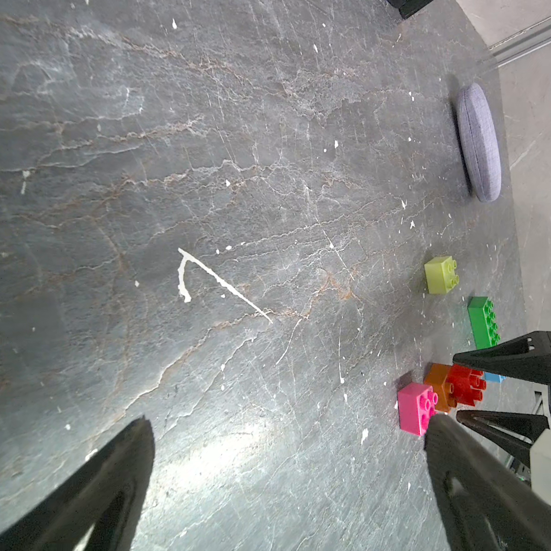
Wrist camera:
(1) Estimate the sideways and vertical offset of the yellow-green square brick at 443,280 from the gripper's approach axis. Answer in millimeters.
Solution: To line the gripper up with the yellow-green square brick at 443,280 in its own frame, it should move 163 mm to the right and 75 mm down.
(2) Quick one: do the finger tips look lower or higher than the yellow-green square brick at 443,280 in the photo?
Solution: The finger tips are lower in the photo.
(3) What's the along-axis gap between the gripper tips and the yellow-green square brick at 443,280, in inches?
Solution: To be level with the yellow-green square brick at 443,280, the gripper must still advance 8.8 in.
